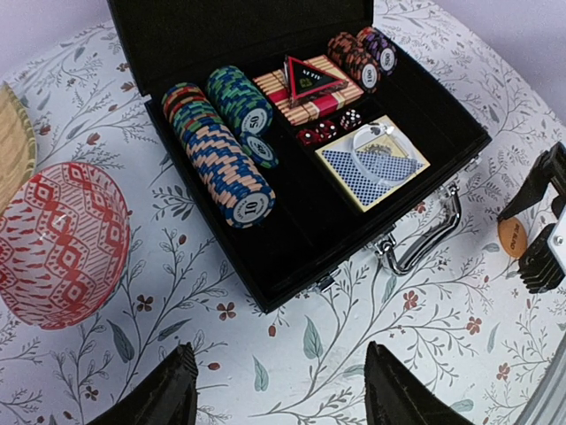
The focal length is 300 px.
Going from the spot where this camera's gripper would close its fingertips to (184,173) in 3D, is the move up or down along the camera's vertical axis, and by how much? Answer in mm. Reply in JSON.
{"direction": "up", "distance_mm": 78}

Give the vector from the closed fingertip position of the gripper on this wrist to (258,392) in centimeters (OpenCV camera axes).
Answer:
(-1.6, 7.8, 9.2)

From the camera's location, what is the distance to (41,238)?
0.190 metres

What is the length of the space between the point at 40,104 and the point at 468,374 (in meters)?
0.530

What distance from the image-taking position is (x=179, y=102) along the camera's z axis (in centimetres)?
22.7

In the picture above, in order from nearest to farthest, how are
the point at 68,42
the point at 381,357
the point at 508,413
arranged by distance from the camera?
the point at 381,357
the point at 508,413
the point at 68,42

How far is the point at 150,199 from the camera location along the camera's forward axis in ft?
0.776

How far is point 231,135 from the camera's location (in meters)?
0.225

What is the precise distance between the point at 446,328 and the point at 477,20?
601 millimetres

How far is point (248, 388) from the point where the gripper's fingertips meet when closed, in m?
0.121

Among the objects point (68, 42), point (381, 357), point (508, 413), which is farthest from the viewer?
point (68, 42)

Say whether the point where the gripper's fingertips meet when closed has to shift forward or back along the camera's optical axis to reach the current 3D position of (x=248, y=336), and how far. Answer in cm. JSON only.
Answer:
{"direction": "forward", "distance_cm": 10.8}

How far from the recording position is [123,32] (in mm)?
186

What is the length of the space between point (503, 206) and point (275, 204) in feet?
0.848

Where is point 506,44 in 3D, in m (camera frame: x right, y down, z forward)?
(0.451, -0.326, 0.422)

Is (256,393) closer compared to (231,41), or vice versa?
(256,393)

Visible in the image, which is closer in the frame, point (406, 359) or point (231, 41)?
point (406, 359)

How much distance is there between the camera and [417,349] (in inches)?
8.17

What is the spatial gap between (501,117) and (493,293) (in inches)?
10.49

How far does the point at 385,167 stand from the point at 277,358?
171 millimetres

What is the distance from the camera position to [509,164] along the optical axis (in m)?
0.305

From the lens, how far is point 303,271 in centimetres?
19.1

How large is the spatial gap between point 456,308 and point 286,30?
0.317m

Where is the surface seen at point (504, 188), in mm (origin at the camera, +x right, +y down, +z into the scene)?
(263, -24, 287)

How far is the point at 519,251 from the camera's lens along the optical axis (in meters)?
0.253

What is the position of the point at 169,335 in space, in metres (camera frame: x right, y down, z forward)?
(-0.080, 0.092, 0.195)
